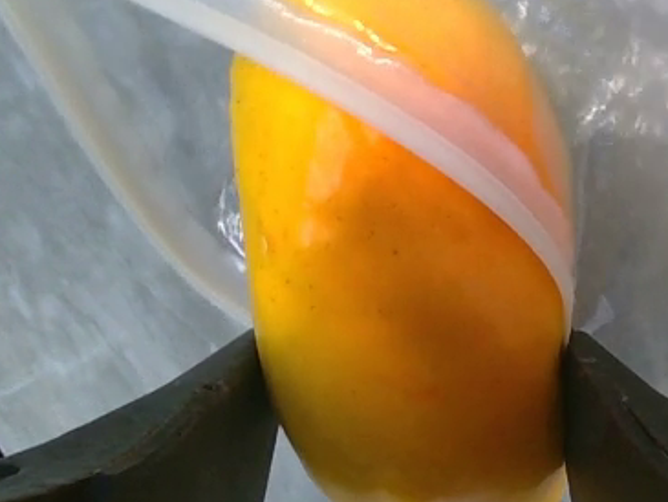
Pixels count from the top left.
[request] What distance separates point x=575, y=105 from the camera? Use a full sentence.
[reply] The estimated depth of point x=575, y=105 from the camera is 15.0 centimeters.
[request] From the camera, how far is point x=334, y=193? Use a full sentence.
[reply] The distance from the camera to point x=334, y=193 is 11.2 centimeters.
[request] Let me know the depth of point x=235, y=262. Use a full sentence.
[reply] In camera coordinates, point x=235, y=262 has a depth of 18.7 centimeters.
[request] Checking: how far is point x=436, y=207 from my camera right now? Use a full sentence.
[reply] The distance between the lens and point x=436, y=207 is 11.0 centimeters.
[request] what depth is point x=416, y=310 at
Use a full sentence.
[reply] The camera is separated from point x=416, y=310 by 11.3 centimeters.
